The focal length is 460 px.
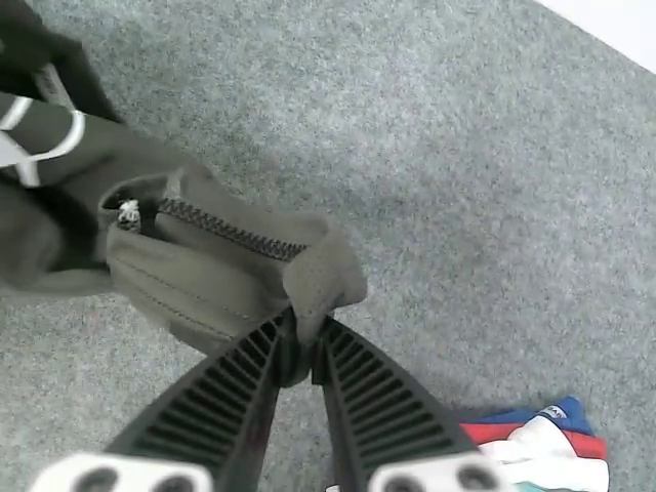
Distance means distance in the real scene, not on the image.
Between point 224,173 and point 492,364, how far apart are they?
230mm

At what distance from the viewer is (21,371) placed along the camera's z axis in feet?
0.860

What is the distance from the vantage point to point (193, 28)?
298 millimetres

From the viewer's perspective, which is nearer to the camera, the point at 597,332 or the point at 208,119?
the point at 208,119

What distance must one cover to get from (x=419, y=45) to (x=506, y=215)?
0.141 metres

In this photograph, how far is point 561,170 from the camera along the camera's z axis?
1.185 ft

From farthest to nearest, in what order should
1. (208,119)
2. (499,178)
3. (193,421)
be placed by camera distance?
(499,178) → (208,119) → (193,421)

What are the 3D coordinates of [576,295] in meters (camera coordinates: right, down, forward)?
(0.184, 0.038, 0.358)

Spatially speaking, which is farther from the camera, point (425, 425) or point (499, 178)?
point (499, 178)

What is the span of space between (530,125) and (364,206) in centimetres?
15.0

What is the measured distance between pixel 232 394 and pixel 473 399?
0.273 meters

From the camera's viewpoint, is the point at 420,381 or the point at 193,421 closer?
the point at 193,421

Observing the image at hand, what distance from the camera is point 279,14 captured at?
313mm

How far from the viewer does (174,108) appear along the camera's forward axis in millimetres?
292

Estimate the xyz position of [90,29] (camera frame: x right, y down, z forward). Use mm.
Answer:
(-151, -133, 282)

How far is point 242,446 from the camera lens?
0.285 feet

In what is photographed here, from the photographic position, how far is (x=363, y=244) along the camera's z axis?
0.317 metres

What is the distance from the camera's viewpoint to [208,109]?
0.975ft

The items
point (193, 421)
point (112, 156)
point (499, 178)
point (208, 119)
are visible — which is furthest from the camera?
point (499, 178)

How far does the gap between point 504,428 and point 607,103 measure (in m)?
0.270

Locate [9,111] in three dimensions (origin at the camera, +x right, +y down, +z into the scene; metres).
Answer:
(-0.115, -0.047, 0.161)

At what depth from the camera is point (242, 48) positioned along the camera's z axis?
0.305 metres

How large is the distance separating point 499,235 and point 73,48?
0.940 ft
